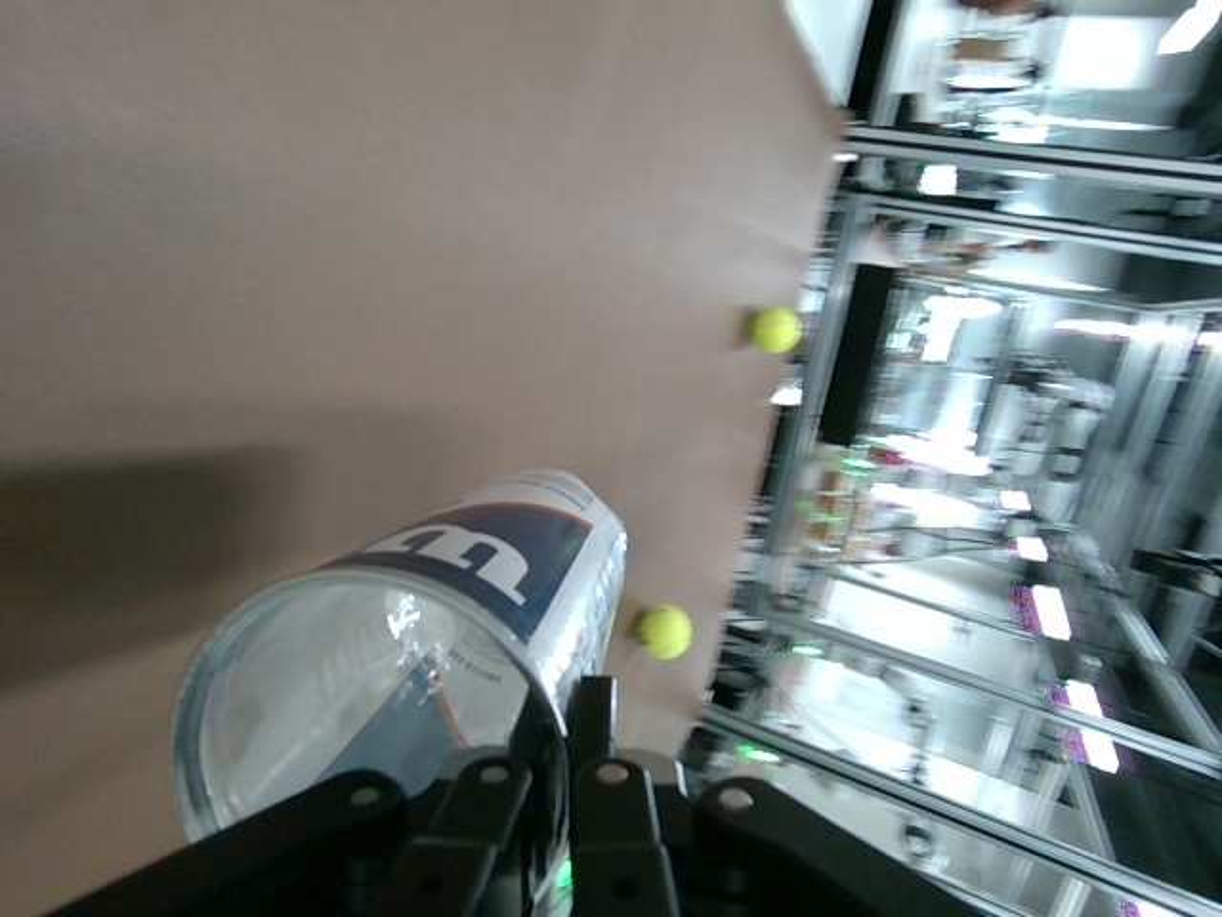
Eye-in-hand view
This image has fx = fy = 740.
The width of the ball at (663, 625) is 7.1 cm.
The distance from the camera to the ball at (663, 625) is 93.8 cm.
